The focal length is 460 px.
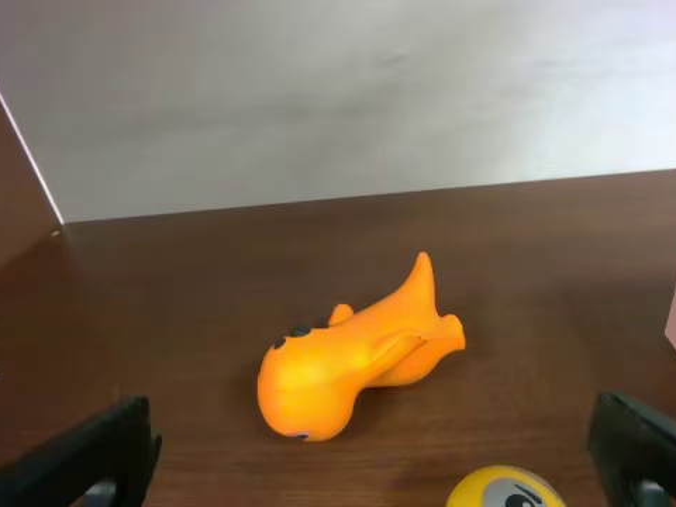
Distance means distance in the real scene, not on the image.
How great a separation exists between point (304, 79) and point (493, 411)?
449mm

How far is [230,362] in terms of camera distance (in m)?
0.381

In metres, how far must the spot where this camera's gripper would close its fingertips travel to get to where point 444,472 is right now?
0.198

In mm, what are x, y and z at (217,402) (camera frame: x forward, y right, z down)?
(345, -88, 110)

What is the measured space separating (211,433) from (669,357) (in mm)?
322

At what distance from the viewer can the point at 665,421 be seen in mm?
71

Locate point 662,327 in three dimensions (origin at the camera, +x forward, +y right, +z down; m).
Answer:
(0.322, 0.245, 0.056)

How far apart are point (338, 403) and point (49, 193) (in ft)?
2.101

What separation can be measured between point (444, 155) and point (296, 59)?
0.219m

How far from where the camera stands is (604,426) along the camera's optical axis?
86 mm

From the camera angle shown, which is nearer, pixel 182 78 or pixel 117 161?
pixel 182 78

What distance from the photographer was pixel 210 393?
0.354 meters

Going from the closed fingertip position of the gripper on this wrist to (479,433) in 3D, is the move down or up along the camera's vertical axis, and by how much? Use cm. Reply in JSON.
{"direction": "down", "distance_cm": 7.8}

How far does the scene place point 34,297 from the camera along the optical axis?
0.542 m

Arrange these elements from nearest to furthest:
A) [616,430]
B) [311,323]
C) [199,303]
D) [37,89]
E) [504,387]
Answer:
1. [616,430]
2. [504,387]
3. [311,323]
4. [199,303]
5. [37,89]

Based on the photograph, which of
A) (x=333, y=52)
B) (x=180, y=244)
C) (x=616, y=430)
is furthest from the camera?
(x=180, y=244)

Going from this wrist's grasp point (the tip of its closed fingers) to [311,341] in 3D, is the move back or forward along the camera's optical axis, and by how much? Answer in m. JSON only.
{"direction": "forward", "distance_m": 0.185}

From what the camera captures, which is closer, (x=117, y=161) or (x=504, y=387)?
(x=504, y=387)

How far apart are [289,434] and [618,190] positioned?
47.6 centimetres

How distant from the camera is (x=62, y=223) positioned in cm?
73.9

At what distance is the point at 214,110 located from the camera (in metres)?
0.612

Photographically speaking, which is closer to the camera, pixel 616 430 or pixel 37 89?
pixel 616 430

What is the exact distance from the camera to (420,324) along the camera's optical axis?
291 millimetres

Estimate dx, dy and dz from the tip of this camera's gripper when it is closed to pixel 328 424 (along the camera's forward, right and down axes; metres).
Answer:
(0.183, -0.013, 0.070)

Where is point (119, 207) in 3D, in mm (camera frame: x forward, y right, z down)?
(710, -324, -68)

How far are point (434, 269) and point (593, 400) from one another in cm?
19.4

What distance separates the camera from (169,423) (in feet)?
1.102
